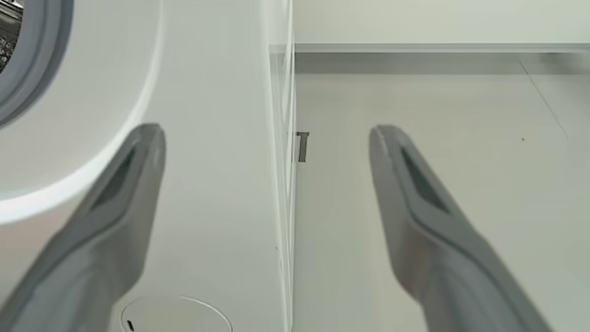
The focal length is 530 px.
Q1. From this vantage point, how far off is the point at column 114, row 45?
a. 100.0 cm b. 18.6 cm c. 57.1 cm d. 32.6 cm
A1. d. 32.6 cm

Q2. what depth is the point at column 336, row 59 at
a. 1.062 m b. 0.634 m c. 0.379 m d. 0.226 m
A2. a. 1.062 m

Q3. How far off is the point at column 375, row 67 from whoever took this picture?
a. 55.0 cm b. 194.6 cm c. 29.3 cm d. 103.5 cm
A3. d. 103.5 cm

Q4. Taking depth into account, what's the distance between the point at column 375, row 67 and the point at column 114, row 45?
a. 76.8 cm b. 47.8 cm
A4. a. 76.8 cm

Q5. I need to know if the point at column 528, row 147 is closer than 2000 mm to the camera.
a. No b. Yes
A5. b. Yes

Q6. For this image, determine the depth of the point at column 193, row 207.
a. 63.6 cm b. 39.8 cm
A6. b. 39.8 cm

